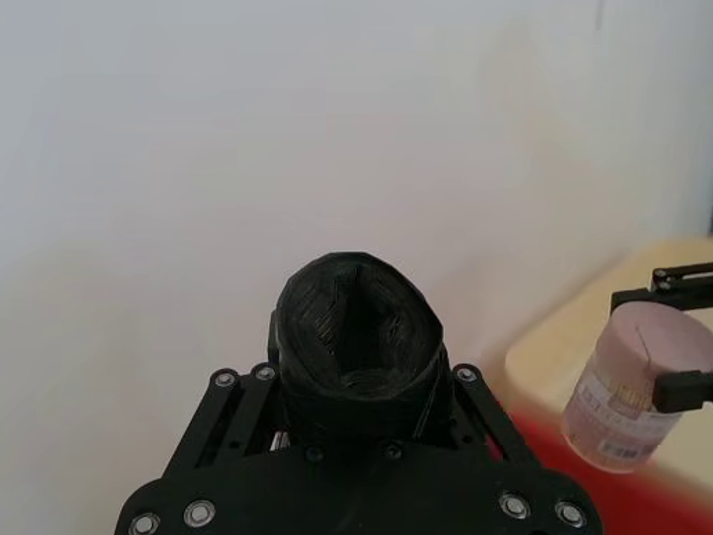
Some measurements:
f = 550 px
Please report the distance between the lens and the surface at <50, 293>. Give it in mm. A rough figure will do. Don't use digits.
Two hundred eleven millimetres.
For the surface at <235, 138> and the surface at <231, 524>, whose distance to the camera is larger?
The surface at <235, 138>.
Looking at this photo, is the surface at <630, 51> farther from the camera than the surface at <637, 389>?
Yes.
